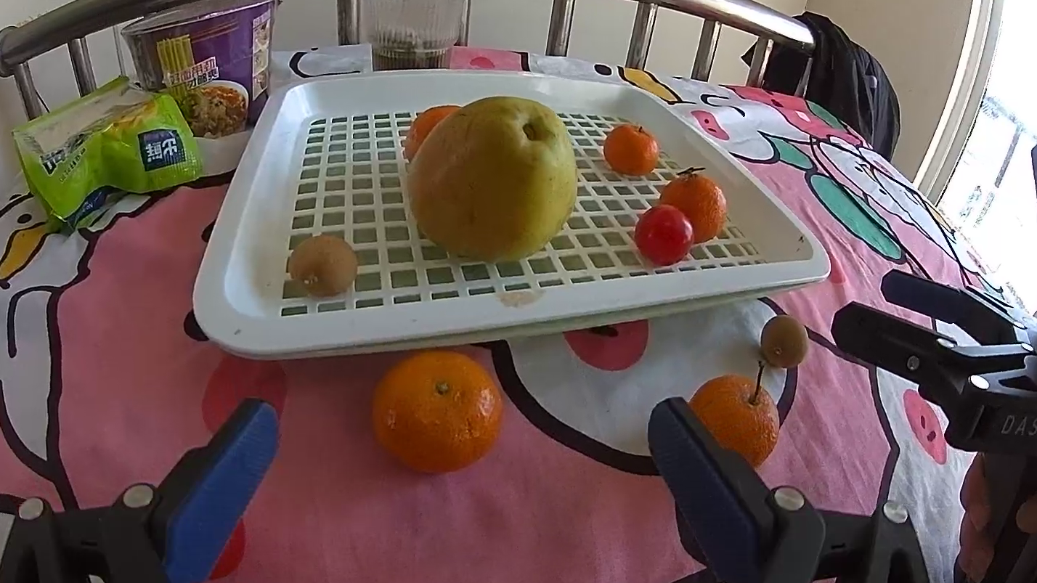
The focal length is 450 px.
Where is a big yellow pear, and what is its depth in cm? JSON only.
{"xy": [491, 176], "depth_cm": 15.9}
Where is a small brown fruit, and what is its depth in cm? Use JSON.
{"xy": [322, 265], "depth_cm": 16.6}
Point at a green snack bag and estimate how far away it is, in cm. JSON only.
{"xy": [115, 140], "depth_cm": 20.2}
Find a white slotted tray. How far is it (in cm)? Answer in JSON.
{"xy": [322, 166], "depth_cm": 25.5}
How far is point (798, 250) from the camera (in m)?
0.21
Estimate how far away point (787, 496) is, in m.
0.06
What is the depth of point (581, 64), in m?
0.49
